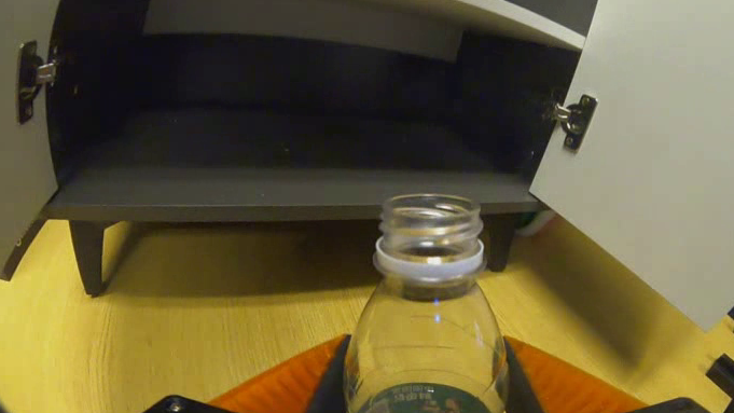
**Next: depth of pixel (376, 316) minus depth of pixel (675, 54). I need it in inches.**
-1.6 inches

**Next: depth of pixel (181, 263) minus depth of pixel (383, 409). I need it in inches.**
8.2 inches

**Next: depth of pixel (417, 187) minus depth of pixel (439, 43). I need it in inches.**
-6.4 inches

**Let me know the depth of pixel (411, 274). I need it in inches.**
4.2 inches

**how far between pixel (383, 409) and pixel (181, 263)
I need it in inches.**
11.2 inches

